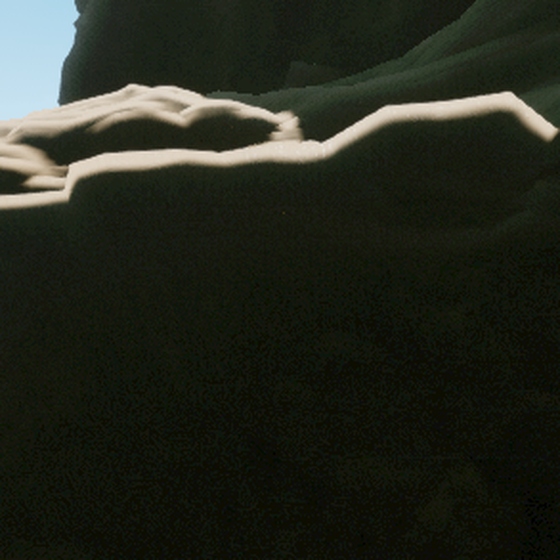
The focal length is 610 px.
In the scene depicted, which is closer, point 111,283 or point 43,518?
point 111,283

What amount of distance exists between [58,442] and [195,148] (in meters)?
5.03

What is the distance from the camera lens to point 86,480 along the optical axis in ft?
26.5

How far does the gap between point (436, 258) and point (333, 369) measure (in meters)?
1.86

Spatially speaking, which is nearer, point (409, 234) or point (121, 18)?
point (409, 234)

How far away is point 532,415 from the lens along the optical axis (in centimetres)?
903

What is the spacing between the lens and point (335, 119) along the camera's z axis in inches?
402

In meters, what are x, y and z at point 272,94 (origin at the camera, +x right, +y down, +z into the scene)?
(-0.18, -4.03, 13.18)

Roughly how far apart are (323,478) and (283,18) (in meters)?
19.5

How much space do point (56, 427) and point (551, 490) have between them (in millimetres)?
7117

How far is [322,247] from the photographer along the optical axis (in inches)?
285

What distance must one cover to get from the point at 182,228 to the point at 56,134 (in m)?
4.24

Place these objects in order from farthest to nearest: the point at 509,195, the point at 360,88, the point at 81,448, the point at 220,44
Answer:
1. the point at 220,44
2. the point at 360,88
3. the point at 81,448
4. the point at 509,195

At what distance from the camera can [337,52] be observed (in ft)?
75.4

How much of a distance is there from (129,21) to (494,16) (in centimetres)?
1797

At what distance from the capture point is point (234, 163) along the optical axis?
683 cm

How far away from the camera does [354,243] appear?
719cm

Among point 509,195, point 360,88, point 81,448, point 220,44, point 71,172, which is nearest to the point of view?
point 509,195

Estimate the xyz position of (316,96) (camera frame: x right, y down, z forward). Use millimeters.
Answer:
(663, -3405, 11256)

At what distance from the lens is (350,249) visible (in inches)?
284

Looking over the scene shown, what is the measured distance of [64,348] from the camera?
7.78 m

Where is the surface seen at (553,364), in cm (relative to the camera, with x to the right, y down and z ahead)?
(376, 115, 847)

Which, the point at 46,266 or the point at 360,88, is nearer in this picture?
the point at 46,266
